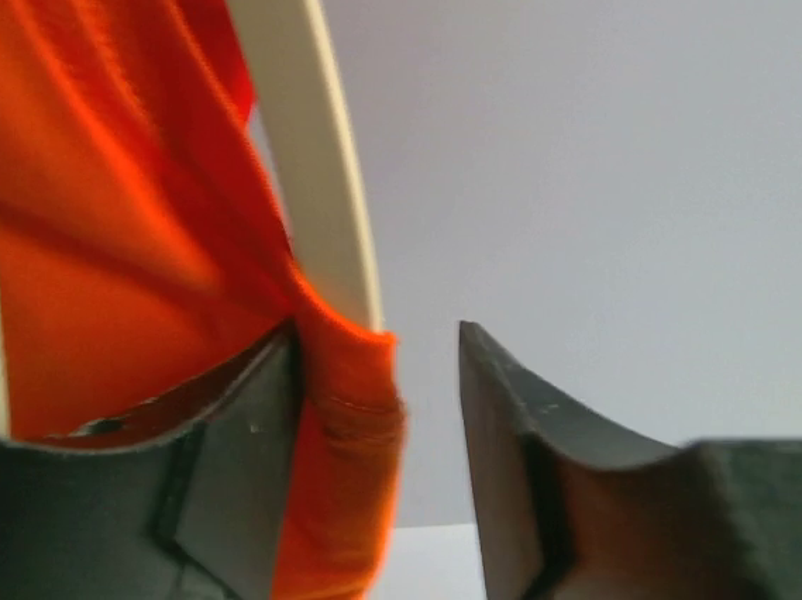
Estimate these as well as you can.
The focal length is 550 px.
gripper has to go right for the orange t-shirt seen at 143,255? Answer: No
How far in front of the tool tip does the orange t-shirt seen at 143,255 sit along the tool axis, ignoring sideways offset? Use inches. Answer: 0.4 inches more.
